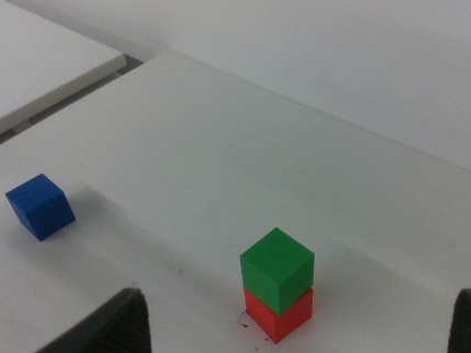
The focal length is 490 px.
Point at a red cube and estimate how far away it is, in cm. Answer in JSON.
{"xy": [280, 312], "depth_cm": 46.4}
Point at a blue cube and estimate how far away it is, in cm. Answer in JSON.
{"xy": [40, 204], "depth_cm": 57.2}
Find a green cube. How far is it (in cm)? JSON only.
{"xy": [277, 268], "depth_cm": 44.0}
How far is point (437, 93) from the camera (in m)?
0.643
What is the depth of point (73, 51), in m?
0.931
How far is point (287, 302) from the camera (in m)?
0.463
